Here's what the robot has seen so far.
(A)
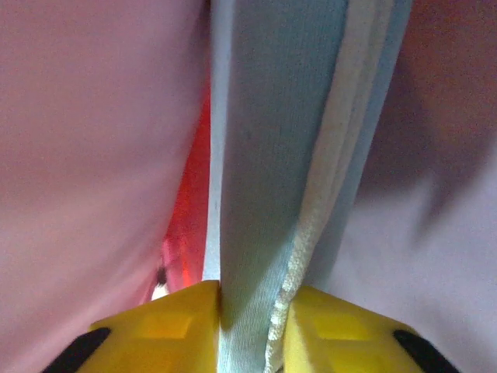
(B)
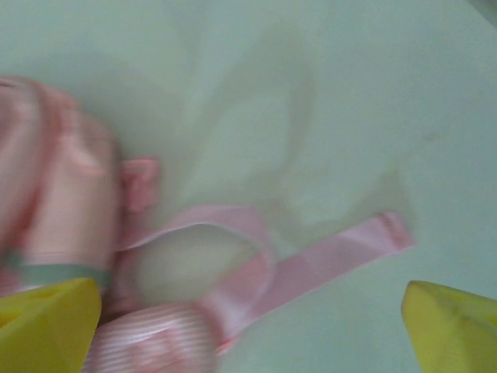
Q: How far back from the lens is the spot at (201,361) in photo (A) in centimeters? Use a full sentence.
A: Seen from the camera, the spot at (201,361) in photo (A) lies at a depth of 6.1 cm.
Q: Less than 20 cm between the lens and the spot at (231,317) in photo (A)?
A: yes
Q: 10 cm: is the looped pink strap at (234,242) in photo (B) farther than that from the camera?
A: yes
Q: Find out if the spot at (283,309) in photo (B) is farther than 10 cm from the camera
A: yes
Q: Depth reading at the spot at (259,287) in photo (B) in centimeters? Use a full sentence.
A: Measured from the camera, the spot at (259,287) in photo (B) is 19.5 cm away.
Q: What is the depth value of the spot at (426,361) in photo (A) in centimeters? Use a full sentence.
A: The estimated depth of the spot at (426,361) in photo (A) from the camera is 5.4 cm.
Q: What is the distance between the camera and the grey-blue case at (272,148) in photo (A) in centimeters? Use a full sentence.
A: The distance between the lens and the grey-blue case at (272,148) in photo (A) is 7.3 cm.
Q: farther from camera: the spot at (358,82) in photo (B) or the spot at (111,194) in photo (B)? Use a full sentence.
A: Ranking the spot at (358,82) in photo (B) and the spot at (111,194) in photo (B) by depth, the farther comes out as the spot at (358,82) in photo (B).
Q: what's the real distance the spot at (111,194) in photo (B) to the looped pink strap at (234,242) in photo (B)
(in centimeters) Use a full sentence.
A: Taking depth into account, the spot at (111,194) in photo (B) and the looped pink strap at (234,242) in photo (B) are 8.8 cm apart.
